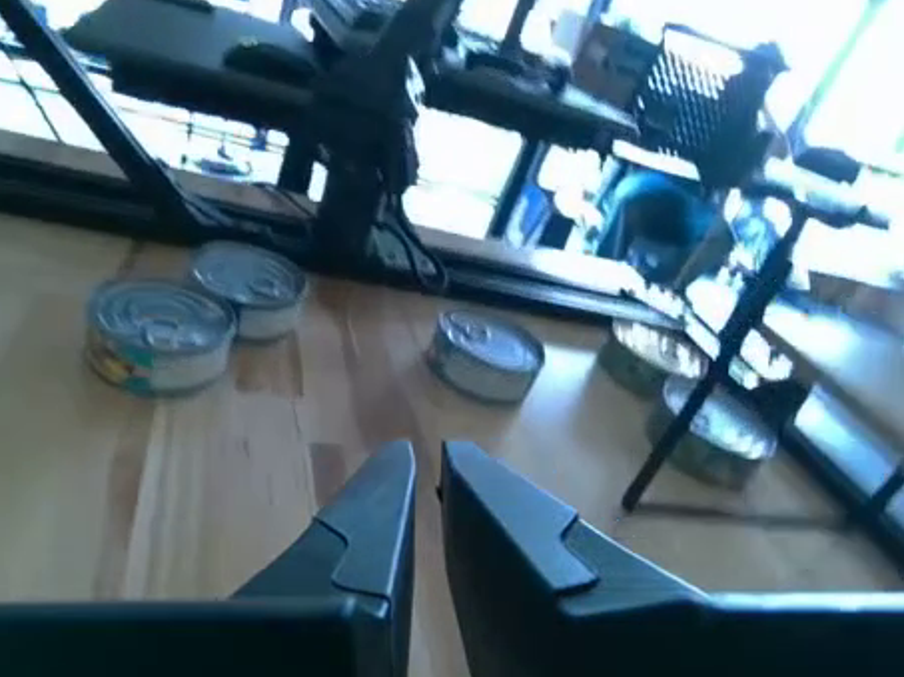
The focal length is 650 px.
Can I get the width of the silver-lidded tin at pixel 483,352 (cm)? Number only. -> 8.0
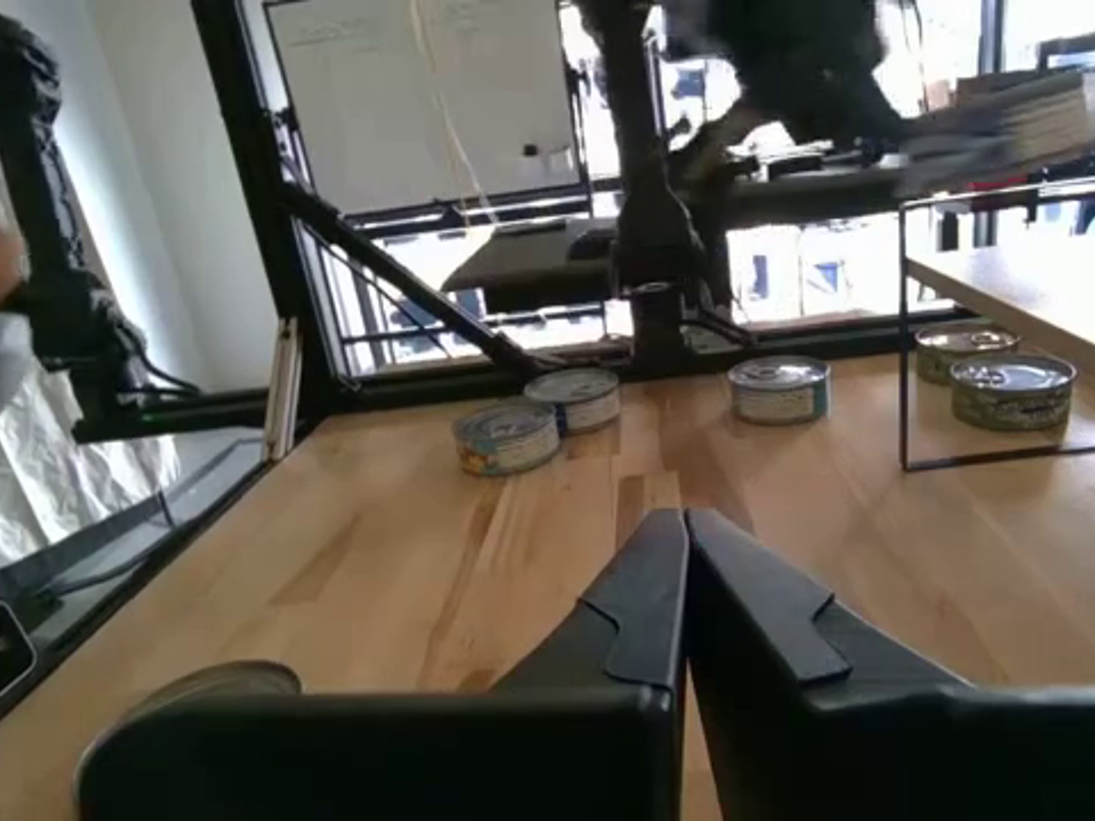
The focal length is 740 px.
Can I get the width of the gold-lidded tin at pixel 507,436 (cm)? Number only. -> 8.1
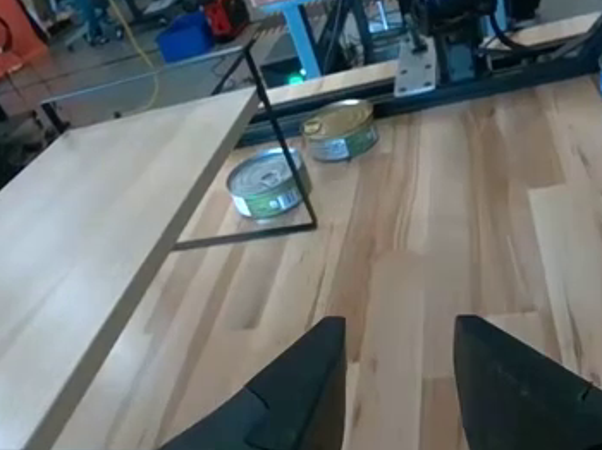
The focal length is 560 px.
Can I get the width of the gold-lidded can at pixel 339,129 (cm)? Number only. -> 7.7
